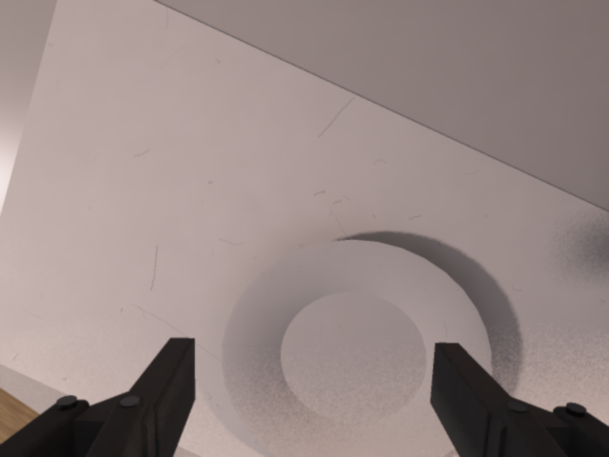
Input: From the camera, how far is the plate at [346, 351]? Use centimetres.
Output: About 28 centimetres from the camera.
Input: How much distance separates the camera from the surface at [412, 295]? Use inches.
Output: 10 inches from the camera.
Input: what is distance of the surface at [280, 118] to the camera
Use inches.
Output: I'd estimate 10 inches.
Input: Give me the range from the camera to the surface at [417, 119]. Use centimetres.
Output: Maybe 25 centimetres.
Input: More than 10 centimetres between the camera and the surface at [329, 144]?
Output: yep
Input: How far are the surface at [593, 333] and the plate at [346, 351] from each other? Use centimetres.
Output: I get 14 centimetres.
